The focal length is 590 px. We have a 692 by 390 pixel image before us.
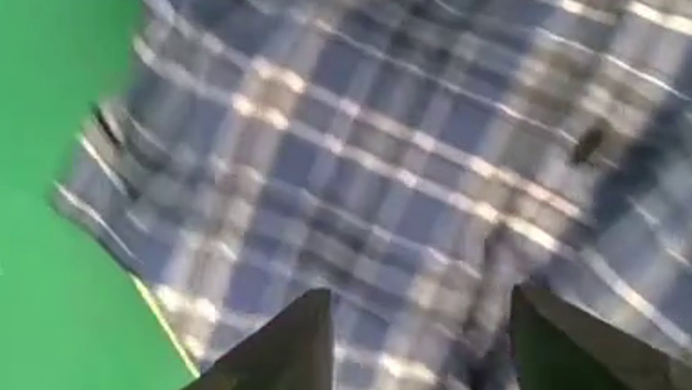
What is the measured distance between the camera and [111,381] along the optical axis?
0.334 m

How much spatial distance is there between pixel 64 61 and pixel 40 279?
0.114m

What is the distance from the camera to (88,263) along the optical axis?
318mm

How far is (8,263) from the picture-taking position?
0.310m

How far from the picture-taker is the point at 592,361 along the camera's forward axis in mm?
73

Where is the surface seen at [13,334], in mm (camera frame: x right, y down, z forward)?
(-178, 75, 317)

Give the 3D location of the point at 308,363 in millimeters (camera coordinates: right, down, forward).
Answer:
(-5, 23, 79)

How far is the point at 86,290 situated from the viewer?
32.1cm

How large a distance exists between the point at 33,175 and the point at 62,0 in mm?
87

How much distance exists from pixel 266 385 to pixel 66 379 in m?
0.310

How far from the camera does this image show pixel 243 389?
0.067 metres

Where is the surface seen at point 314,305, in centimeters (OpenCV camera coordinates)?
(-0.5, 1.8, 9.5)

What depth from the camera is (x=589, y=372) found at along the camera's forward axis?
74 millimetres

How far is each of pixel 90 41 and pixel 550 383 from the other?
283 mm

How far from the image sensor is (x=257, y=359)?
0.074m

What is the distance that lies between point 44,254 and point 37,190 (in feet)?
0.112

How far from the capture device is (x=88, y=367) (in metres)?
0.329
